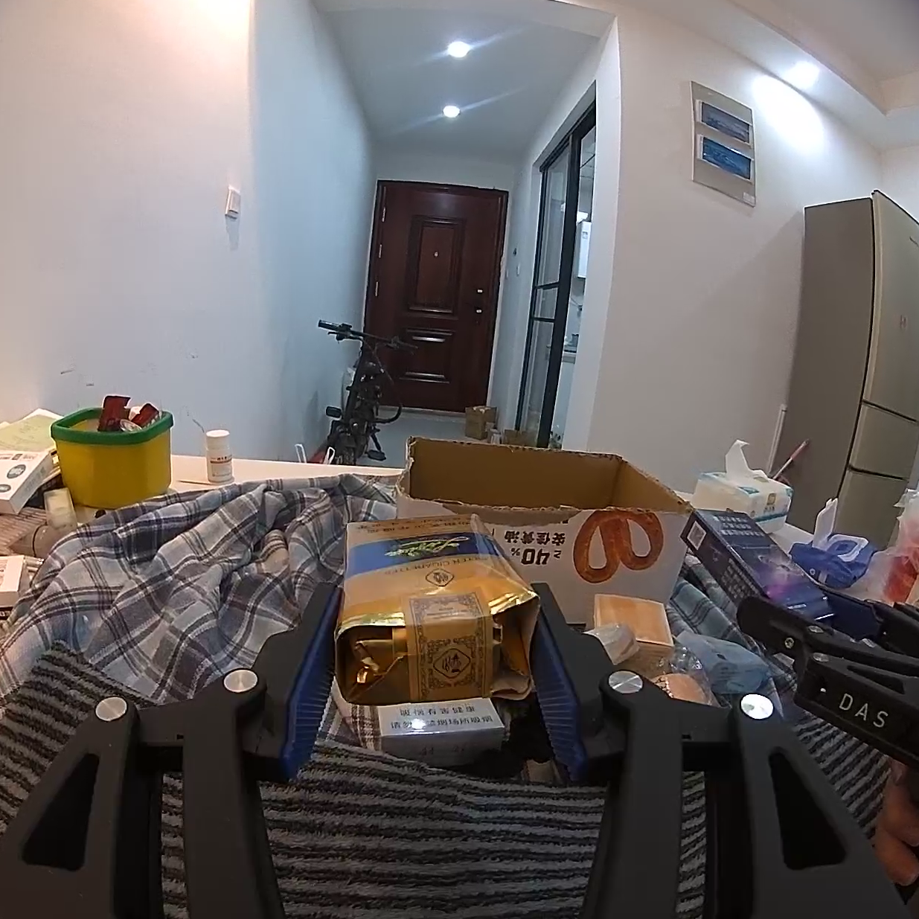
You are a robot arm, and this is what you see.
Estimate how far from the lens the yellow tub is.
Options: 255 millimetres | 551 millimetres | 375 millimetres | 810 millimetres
375 millimetres
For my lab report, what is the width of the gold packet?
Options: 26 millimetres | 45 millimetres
45 millimetres
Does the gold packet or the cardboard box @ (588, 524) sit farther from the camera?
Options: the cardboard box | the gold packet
the cardboard box
